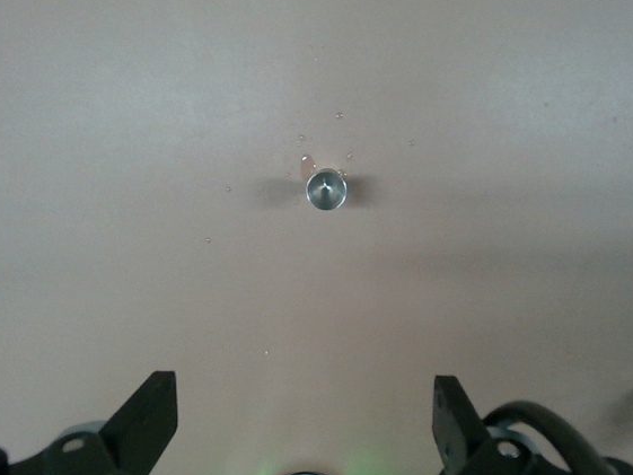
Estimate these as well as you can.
Please report the distance between the lens and pixel x=524, y=158.
0.623 m.

Tell me the distance between the camera and the small metal jigger at pixel x=325, y=190.
0.528 m.

Estimate depth: pixel x=256, y=111.
0.620 m.

Depth to pixel x=450, y=282, please.
0.666 m.

Camera distance of pixel x=568, y=150?
0.618 m.

Does the camera see pixel x=337, y=377 from a shorter distance than pixel x=154, y=34?
No.

Is pixel x=621, y=97 at less than 0.9 m from the camera?
Yes.

Let me check the distance from the small metal jigger at pixel x=325, y=190 to pixel x=154, y=34.
0.331 m.

